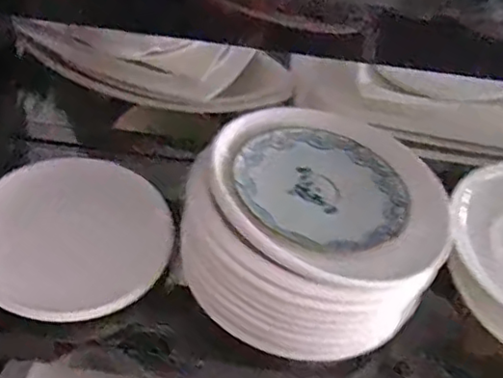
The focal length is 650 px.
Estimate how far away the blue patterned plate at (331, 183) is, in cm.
63.7
